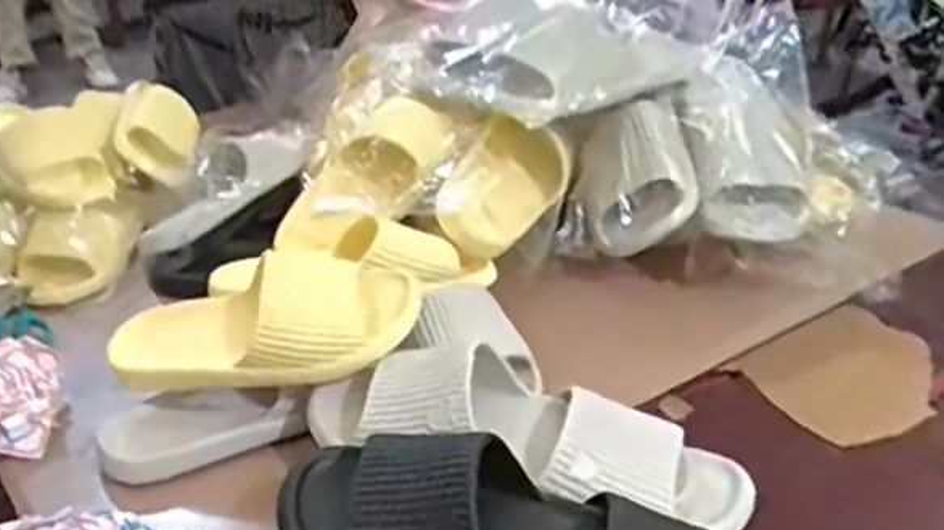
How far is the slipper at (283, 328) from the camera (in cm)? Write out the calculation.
Edge pixels: (116, 330), (417, 318)
Physical size across the line of sight ≈ 23.9 cm
Apparent size = √((417 - 116)² + (330 - 318)²) = 301 px
Focal length ≈ 920 px
Depth = focal length × physical size / apparent size = 920 × 23.9 / 301 = 73.0 cm
